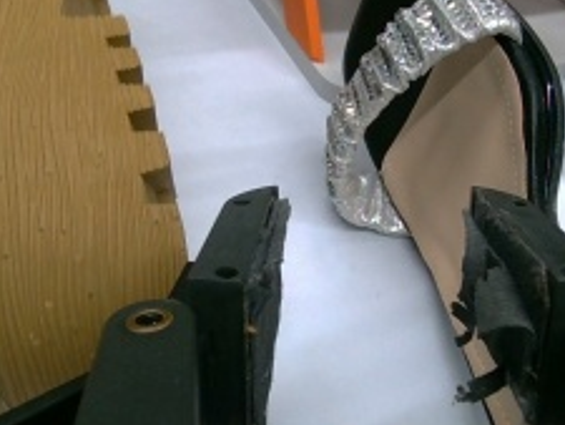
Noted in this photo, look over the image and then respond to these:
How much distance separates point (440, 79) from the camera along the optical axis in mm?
200

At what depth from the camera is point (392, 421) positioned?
0.569 ft

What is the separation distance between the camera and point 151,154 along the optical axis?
123mm

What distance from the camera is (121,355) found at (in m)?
0.066

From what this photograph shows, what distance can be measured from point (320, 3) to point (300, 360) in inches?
9.78

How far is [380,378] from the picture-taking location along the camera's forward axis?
184mm

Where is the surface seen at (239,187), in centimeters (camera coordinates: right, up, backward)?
(-1.8, 1.1, -24.1)

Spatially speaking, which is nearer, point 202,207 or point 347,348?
point 347,348

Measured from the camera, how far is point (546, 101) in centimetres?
16.5

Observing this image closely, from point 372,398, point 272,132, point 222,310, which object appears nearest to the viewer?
point 222,310

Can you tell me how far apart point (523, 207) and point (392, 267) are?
0.117 m

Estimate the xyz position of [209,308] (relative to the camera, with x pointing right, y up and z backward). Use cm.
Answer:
(-1.0, -1.3, -7.7)

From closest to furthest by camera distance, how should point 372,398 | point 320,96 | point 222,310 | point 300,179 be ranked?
1. point 222,310
2. point 372,398
3. point 300,179
4. point 320,96

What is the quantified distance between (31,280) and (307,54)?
0.222 m

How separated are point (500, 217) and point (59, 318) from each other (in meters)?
0.087

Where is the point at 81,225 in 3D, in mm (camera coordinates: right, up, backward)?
(-40, -3, -114)

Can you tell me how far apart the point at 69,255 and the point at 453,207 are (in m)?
0.137

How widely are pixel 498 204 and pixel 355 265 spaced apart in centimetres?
11.5

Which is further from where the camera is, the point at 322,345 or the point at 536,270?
the point at 322,345

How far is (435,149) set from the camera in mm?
206

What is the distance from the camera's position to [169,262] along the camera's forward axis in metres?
0.114

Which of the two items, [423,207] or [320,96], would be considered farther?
[320,96]

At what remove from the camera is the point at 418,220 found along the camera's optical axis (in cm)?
21.6
